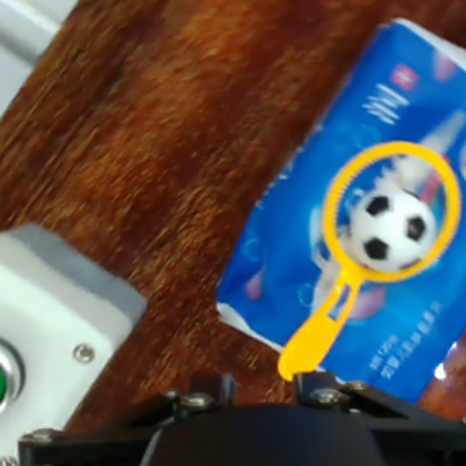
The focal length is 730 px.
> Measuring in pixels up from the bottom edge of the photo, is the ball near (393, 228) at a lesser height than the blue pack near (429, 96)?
Yes
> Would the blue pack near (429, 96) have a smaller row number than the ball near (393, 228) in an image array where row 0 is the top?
Yes
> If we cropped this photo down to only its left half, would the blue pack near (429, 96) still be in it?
No
